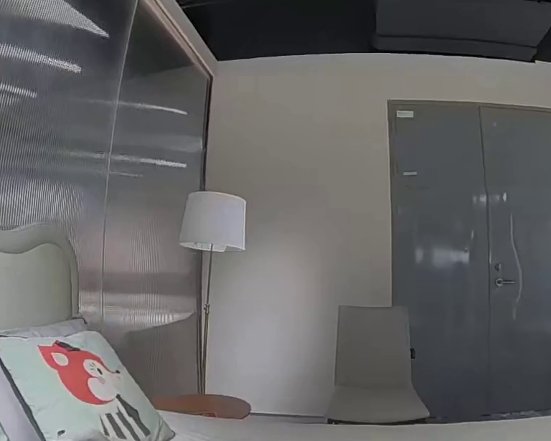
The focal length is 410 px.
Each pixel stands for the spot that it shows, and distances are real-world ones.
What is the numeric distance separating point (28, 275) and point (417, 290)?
2.352 meters

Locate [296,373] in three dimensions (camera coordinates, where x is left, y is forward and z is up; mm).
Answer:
(-132, 2664, -1052)

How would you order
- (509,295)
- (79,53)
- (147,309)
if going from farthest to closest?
(509,295)
(147,309)
(79,53)

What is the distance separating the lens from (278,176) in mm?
2977

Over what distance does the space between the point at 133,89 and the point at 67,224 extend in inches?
36.23

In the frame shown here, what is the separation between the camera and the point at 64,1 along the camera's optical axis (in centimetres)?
146.8

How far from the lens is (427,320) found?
2631 millimetres

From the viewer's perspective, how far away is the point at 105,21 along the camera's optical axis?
1.785 meters

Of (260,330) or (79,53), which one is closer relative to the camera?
(79,53)

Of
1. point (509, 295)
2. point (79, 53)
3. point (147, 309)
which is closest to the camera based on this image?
point (79, 53)

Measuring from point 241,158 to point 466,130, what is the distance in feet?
5.591

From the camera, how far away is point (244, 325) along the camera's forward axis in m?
2.789

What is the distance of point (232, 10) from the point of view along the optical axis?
336.2 centimetres

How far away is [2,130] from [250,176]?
1972 mm

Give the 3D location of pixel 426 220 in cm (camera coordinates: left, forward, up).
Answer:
(-105.9, 273.9, 1.1)

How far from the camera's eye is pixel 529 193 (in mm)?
2607

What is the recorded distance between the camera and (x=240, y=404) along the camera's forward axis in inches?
69.08

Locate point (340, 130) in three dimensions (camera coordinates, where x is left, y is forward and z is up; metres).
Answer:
(-0.470, 2.957, 0.670)

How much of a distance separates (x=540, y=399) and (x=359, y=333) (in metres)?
1.732

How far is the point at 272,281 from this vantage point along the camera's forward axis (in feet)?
9.275

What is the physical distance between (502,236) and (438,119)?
996 mm

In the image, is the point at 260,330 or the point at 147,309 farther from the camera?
the point at 260,330

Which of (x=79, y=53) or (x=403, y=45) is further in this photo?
(x=403, y=45)
